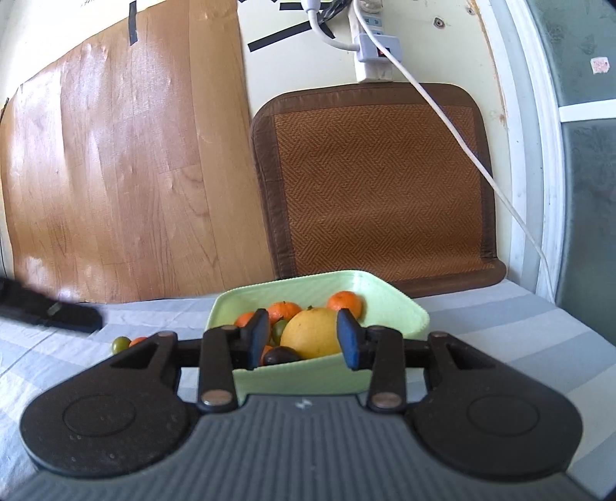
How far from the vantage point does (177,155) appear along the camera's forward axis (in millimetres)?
429

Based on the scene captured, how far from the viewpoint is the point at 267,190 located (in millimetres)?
419

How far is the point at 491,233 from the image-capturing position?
42.3 cm

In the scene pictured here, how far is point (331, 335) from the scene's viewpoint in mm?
202

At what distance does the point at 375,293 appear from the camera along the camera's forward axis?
0.294 metres

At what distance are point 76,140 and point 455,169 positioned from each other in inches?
28.16

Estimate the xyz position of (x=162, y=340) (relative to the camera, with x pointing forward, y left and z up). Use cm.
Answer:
(8.0, 4.3, -2.9)

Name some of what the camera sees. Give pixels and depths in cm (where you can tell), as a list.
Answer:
- dark fruit [281,355]: 18.7 cm
- white cable [462,143]
- brown woven mat [377,174]: 40.9 cm
- small green fruit [120,344]
- power strip [375,54]: 31.9 cm
- wooden panel [127,162]: 43.7 cm

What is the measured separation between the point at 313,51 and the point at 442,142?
0.249m

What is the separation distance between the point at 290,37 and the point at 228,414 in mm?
499

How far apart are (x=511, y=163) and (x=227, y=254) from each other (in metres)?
0.529

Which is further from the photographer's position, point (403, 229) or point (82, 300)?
point (82, 300)

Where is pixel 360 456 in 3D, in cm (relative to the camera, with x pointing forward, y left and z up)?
(4.0, -1.1, -3.7)

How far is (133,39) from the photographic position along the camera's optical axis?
0.373 m

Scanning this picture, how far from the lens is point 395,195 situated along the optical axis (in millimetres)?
413

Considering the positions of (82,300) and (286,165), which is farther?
(82,300)

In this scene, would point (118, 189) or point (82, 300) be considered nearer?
point (118, 189)

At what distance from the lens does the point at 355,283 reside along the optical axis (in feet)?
1.074
